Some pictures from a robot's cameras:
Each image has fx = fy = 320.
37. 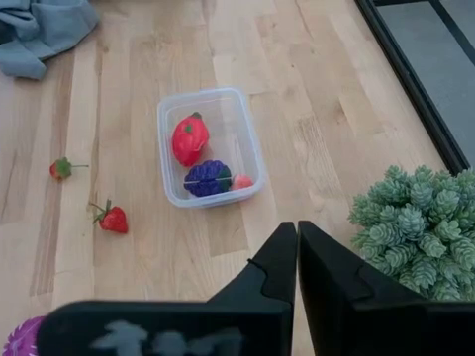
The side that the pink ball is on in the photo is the left.
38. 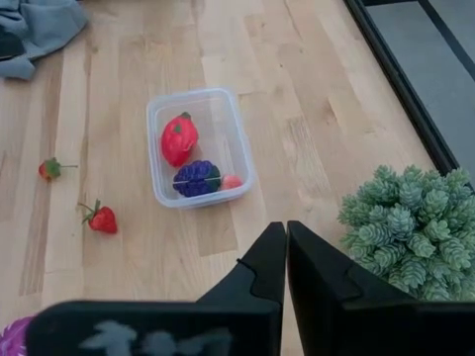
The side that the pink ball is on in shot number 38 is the left.
